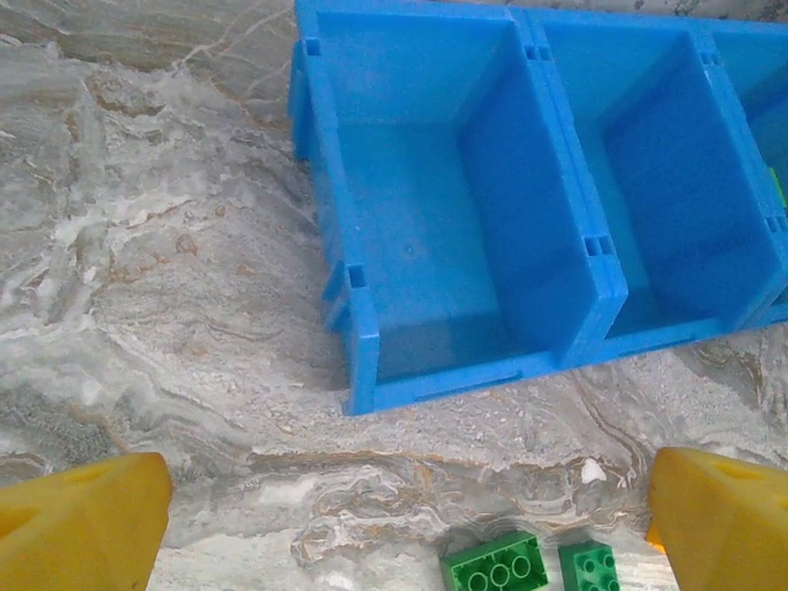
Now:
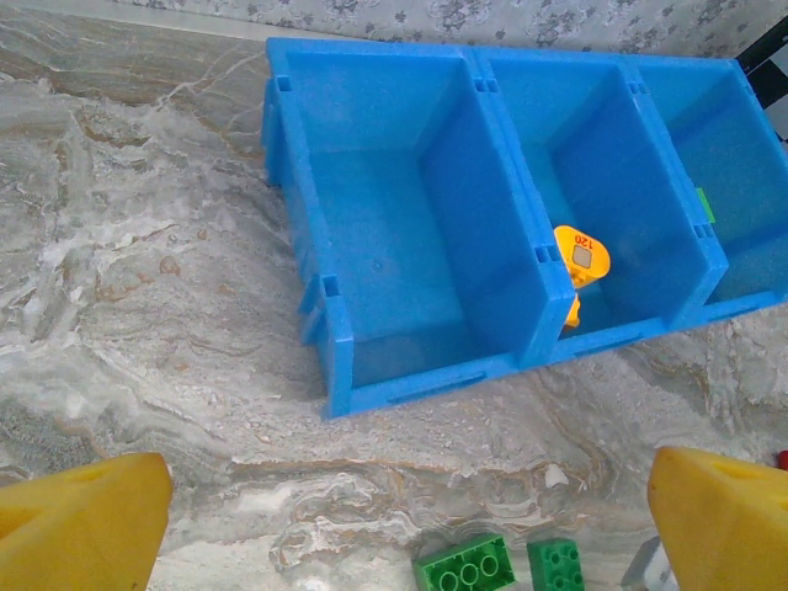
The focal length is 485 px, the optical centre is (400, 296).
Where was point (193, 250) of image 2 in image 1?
[211, 228]
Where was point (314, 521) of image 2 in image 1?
[338, 515]
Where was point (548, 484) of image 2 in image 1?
[584, 480]
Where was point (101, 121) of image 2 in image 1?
[113, 88]
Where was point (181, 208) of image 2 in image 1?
[198, 183]
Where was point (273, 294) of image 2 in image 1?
[296, 276]
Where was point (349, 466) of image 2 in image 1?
[374, 458]
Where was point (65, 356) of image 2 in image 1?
[80, 340]
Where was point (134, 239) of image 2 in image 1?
[149, 216]
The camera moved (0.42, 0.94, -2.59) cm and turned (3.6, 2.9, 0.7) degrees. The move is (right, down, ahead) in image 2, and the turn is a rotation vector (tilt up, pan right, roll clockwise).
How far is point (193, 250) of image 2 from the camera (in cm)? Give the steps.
In image 1: (211, 228)
Lens distortion: small
Without the rotation = (211, 228) rotated by (-3.6, -2.9, -0.7) degrees = (183, 260)
Disparity in x = 183 − 193 = -10 px
Pixels from centre = 183 − 400 = -217 px
Depth = (focal length × move right − pixels from centre × move ahead) ÷ disparity = (485 × 0.42 − (-217) × (-2.59)) ÷ (-10) = (203.7 − 562.03) ÷ (-10) = -358.33 ÷ (-10) = 35.8 cm
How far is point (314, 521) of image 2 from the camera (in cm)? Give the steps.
In image 1: (338, 515)
Lens distortion: small
Without the rotation = (338, 515) rotated by (-3.6, -2.9, -0.7) degrees = (313, 556)
Disparity in y = 556 − 521 = 35 px
Pixels from centre = 556 − 296 = 260 px
Depth = (focal length × move down − pixels from centre × move ahead) ÷ disparity = (485 × 0.94 − 260 × (-2.59)) ÷ 35 = (455.9 − (-673.4)) ÷ 35 = 1129.3 ÷ 35 = 32.3 cm
